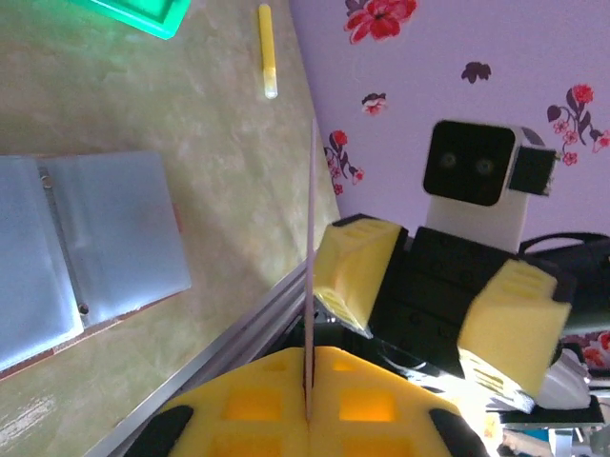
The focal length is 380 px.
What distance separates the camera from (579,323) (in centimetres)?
22.6

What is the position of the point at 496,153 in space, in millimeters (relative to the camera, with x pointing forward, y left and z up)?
(184, -94, 37)

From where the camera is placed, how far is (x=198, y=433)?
0.056m

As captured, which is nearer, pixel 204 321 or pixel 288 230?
pixel 204 321

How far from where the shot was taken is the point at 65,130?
220 mm

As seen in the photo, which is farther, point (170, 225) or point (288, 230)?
point (288, 230)

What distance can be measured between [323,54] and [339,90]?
6.9cm

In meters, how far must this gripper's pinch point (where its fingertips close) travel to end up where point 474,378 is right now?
0.085

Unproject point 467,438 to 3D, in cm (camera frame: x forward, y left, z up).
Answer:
(5.4, -2.4, -3.1)

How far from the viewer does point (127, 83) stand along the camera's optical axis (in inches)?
10.62

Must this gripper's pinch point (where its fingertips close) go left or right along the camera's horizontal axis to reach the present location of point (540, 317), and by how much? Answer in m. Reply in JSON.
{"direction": "right", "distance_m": 0.074}

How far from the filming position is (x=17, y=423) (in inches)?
6.86

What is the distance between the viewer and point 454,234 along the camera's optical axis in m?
0.198

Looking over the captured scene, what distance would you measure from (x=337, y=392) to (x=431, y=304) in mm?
138

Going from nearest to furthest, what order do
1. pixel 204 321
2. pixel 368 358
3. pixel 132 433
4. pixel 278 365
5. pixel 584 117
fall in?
pixel 278 365
pixel 132 433
pixel 204 321
pixel 368 358
pixel 584 117

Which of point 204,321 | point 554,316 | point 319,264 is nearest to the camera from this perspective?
point 554,316

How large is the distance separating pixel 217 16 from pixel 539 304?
0.414 meters

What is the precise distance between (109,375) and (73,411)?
2.5 centimetres

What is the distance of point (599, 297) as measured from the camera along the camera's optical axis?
0.218 metres

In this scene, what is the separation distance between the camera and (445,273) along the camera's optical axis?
7.55 inches

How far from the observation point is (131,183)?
0.236 meters

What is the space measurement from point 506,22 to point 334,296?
602mm

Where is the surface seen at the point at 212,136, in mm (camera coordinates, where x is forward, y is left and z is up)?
(356, 89, 87)

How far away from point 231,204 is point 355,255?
0.775 feet

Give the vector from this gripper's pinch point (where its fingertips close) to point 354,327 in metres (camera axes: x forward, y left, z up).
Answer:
(0.098, -0.024, -0.022)

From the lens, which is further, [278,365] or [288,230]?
[288,230]

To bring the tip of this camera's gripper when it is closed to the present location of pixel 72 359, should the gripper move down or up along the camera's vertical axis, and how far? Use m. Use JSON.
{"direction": "down", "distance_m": 0.042}
